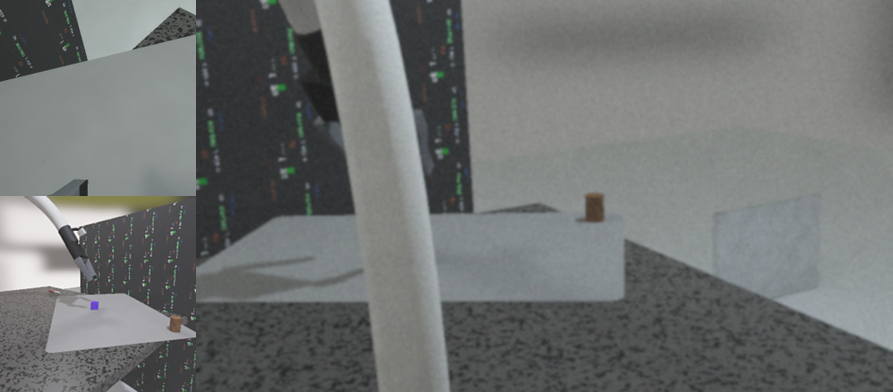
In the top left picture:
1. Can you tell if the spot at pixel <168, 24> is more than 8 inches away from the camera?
Yes.
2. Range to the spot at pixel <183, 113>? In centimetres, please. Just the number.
32.8
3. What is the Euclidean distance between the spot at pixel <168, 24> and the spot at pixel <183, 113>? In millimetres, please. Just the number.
175
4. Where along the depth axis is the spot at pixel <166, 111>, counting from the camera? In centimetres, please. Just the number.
33.4
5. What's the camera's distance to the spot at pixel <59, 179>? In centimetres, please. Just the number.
30.6
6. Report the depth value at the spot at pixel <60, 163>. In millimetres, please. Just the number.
317
